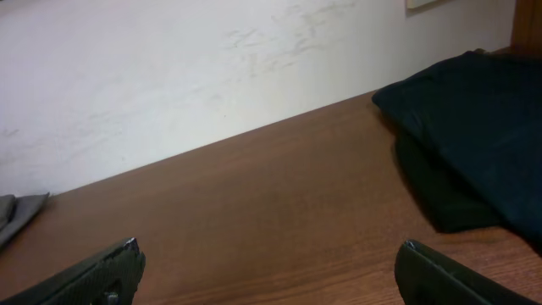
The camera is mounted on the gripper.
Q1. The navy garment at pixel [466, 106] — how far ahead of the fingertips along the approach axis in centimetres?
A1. Close to 31.1 cm.

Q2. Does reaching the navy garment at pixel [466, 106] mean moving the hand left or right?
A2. I'd say right.

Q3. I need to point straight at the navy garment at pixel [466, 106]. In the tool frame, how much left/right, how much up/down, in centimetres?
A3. Shift 28.0 cm right and 3.2 cm down.

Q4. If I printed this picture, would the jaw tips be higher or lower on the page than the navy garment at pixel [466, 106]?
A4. The jaw tips are lower in the picture.

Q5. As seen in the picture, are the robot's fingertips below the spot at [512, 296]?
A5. No.

